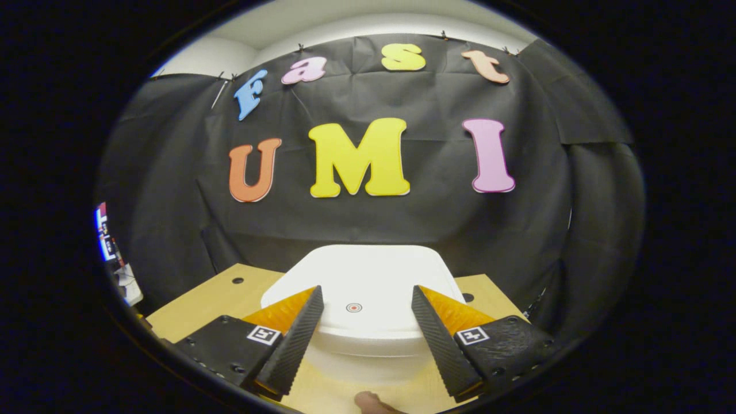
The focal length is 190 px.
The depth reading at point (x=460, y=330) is 7.3 centimeters.
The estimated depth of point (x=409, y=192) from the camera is 59.1 centimeters.
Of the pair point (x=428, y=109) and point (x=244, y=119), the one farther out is point (x=244, y=119).
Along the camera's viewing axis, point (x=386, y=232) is 61.9 centimeters out.
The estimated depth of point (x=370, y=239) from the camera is 63.1 centimeters.
